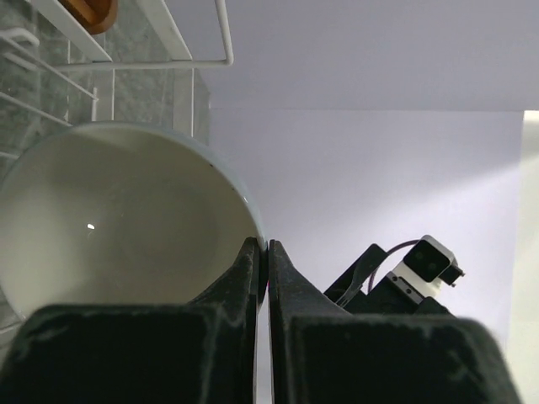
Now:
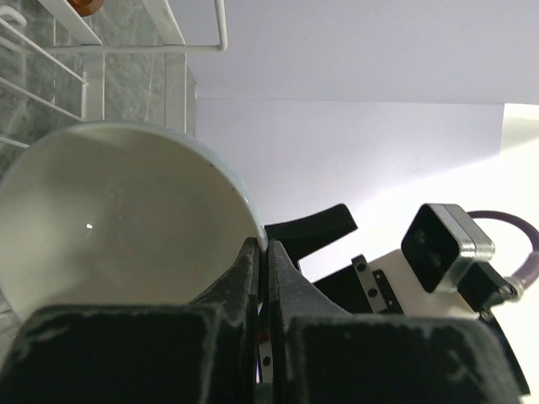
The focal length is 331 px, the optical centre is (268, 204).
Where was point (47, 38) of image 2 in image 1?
[62, 55]
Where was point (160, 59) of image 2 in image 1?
[173, 72]
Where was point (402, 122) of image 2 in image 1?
[417, 131]
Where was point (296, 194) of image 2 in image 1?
[309, 204]
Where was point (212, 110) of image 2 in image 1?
[225, 120]
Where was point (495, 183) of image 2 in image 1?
[515, 193]
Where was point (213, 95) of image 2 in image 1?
[226, 106]
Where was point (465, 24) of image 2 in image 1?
[479, 32]
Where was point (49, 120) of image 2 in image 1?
hidden
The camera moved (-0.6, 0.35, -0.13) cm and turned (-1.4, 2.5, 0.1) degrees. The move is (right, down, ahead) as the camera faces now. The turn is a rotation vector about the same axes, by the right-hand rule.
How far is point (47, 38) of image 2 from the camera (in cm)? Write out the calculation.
Same point in image 1: (62, 55)
Lens distortion: small
With the camera's turn undone = (62, 55) rotated by (1.4, -2.5, -0.1) degrees = (39, 41)
Disparity in x = 39 − 47 = -8 px, too small to triangulate
Estimated depth ≈ 24.9 cm
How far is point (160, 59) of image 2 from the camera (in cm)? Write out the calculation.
Same point in image 1: (173, 72)
Lens distortion: small
With the camera's turn undone = (173, 72) rotated by (1.4, -2.5, -0.1) degrees = (156, 61)
Disparity in x = 156 − 160 = -4 px, too small to triangulate
Estimated depth ≈ 54.3 cm
